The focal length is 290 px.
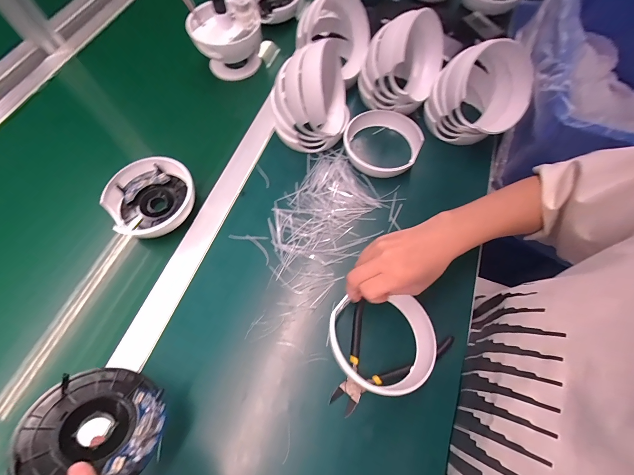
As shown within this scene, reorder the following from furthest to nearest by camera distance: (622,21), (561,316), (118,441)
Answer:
1. (622,21)
2. (118,441)
3. (561,316)

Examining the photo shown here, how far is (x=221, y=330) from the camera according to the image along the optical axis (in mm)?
341

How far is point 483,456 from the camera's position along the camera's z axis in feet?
0.726

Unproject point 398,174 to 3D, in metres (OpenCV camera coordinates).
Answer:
(0.122, -0.093, 0.431)

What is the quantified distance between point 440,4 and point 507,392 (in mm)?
782

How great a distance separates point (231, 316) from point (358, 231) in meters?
0.198

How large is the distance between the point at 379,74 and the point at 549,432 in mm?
444

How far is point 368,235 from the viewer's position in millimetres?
401

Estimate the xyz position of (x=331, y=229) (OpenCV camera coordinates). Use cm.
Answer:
(2.1, -1.1, 40.4)

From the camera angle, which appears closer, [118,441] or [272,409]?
[118,441]

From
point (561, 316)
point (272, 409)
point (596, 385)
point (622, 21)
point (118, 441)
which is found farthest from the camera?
point (622, 21)

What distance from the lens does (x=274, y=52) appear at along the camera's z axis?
63.6 cm

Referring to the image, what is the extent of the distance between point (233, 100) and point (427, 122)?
0.482 meters

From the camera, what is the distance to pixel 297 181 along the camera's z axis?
43.6 cm

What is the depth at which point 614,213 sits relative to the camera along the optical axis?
25.7 centimetres

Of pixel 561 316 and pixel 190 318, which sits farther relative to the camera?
pixel 190 318

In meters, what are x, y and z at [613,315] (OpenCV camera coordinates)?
(0.199, 0.052, 0.195)

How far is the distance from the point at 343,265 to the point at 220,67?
43.6 cm

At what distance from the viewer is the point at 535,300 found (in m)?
0.244

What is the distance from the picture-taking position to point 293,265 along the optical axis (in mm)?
380

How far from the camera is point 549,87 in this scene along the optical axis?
37.8 centimetres

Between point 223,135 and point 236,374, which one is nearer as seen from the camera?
point 236,374

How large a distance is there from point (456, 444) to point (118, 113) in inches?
36.26
